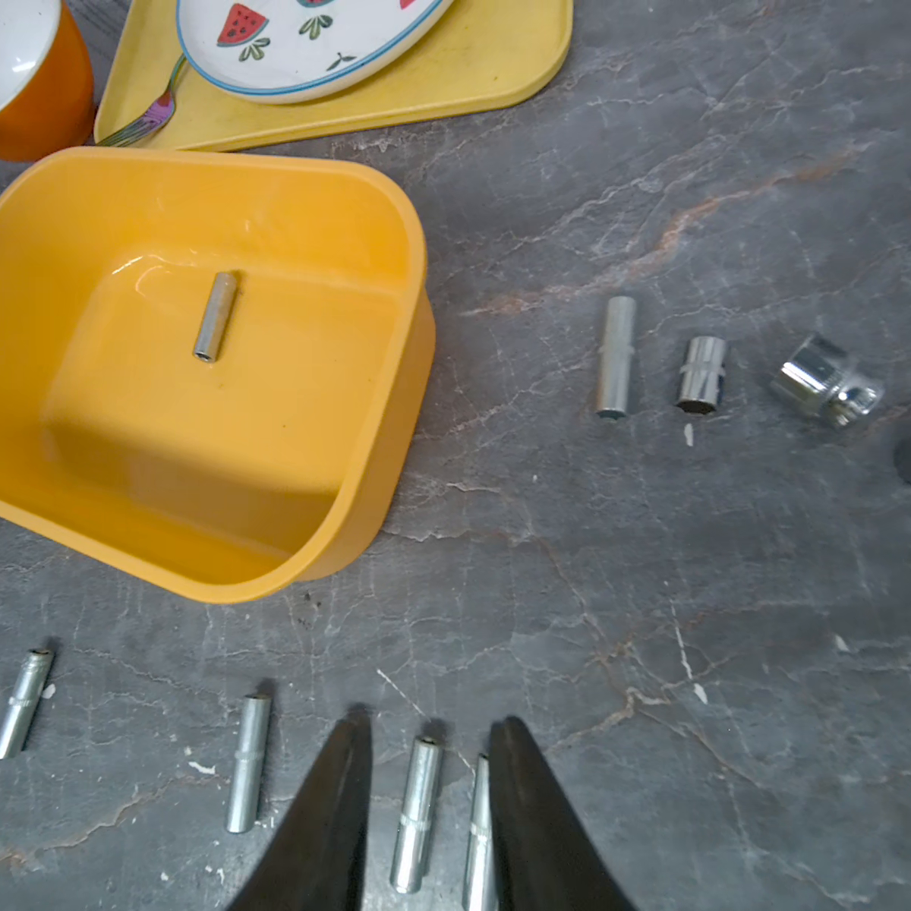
lateral correction for the yellow tray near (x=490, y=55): 3 cm right
wrist cam up-down from the gripper axis to the yellow tray: 15 cm up
the deep yellow-orange tub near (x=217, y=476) forward separation from the gripper tips along the gripper's pointing direction: 16 cm
the deep yellow-orange tub left-right relation to gripper: left
